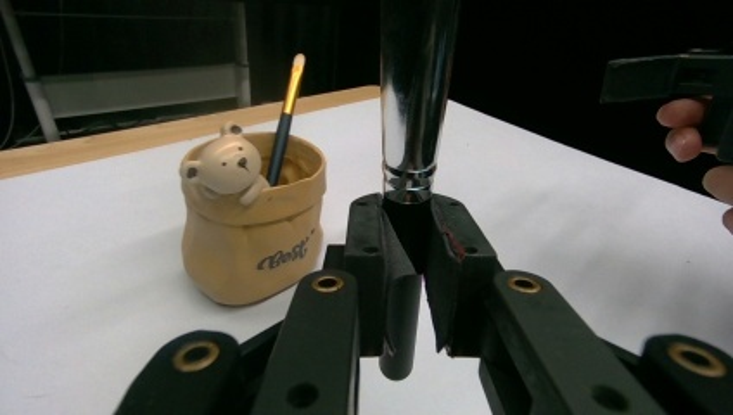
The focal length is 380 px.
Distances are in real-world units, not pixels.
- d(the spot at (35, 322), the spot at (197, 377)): 20.7 cm
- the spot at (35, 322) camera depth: 19.3 cm
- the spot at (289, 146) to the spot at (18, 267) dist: 17.6 cm
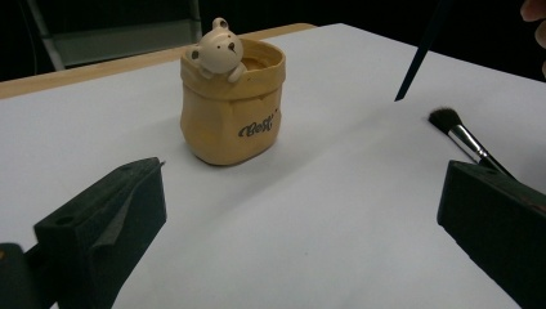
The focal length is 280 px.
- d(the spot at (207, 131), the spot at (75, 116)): 15.4 cm
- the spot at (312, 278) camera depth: 15.8 cm
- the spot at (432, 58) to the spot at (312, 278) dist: 45.9 cm
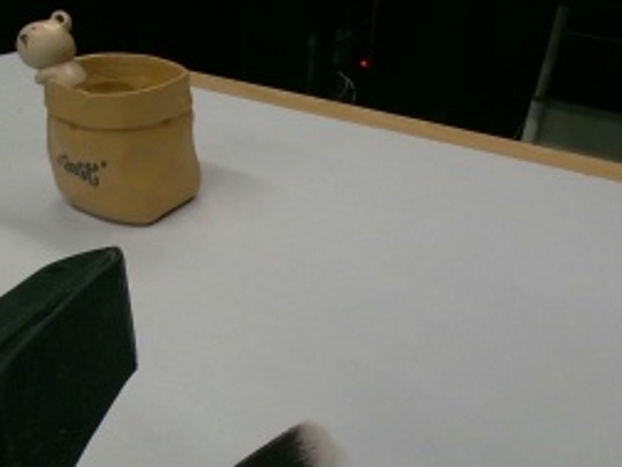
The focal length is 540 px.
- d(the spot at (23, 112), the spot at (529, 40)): 150.5 cm
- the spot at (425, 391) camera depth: 20.7 cm
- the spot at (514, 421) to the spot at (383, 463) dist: 5.4 cm
